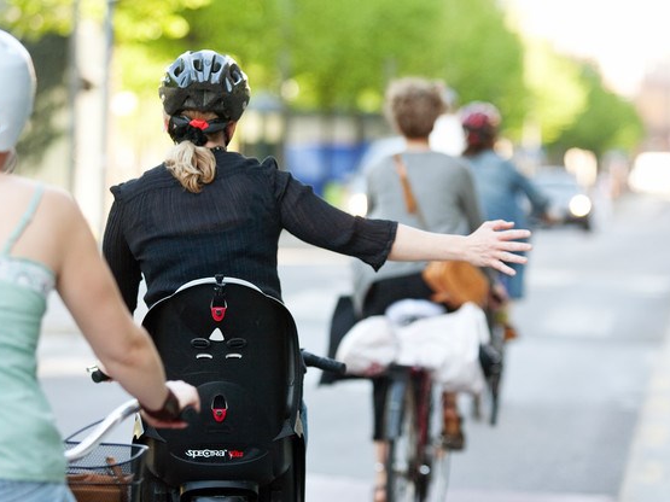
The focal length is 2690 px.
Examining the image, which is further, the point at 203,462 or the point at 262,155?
the point at 262,155

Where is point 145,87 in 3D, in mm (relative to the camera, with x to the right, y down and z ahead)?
(-4096, -3535, 58043)

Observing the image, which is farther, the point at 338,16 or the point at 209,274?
the point at 338,16

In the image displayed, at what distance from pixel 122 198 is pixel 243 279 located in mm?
404

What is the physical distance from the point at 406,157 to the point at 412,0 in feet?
220

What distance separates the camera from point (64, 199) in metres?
4.30

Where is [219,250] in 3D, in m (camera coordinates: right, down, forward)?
(-0.26, 0.00, 6.08)

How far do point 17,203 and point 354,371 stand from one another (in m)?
6.03

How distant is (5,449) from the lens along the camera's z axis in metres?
4.07

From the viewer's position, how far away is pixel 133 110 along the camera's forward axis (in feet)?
214

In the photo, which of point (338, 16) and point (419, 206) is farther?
point (338, 16)

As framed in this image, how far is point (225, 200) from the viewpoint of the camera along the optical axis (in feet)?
20.1

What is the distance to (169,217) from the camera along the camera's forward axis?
616 cm

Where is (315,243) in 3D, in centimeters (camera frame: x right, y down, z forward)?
(-5, -2, 635)

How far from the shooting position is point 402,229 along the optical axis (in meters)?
6.25

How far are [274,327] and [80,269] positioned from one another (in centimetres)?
164

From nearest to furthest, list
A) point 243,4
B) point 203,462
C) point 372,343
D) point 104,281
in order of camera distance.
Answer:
point 104,281, point 203,462, point 372,343, point 243,4

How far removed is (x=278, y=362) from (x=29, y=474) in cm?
187

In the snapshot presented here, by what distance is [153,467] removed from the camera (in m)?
6.11

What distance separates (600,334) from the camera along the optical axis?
25.0 m

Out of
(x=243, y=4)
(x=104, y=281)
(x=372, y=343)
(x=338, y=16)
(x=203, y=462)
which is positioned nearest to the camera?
(x=104, y=281)

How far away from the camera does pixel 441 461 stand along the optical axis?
11274mm

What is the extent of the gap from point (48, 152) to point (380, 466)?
142 ft
